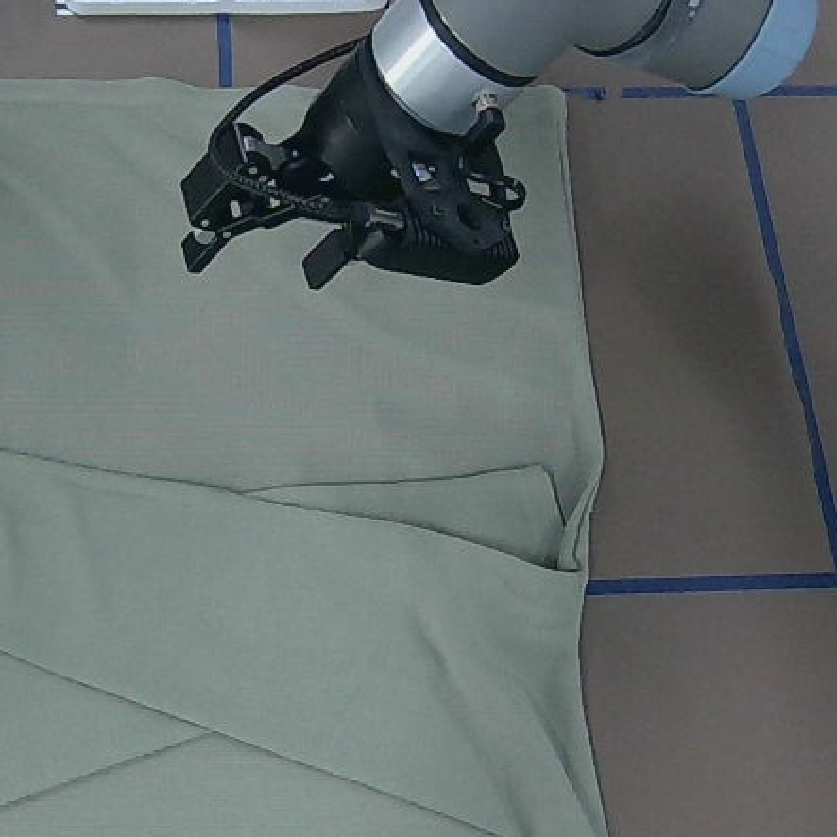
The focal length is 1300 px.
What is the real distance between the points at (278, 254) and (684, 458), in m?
0.318
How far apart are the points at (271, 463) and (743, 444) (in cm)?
32.2
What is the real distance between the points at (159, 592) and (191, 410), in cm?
13.0
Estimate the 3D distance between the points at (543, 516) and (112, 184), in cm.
39.7
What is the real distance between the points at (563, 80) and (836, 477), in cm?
36.7
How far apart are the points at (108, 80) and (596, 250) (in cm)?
39.3
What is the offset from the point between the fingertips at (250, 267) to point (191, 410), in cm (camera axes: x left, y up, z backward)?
4.5, -8.5, -10.3
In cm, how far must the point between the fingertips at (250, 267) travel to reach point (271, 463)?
15.3
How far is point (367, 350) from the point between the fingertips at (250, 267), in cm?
15.4
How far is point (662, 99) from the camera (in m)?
1.015
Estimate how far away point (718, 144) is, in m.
1.008
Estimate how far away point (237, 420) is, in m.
0.884
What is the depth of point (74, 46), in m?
1.015
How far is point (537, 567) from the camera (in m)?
0.833
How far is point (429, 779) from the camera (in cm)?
78.6
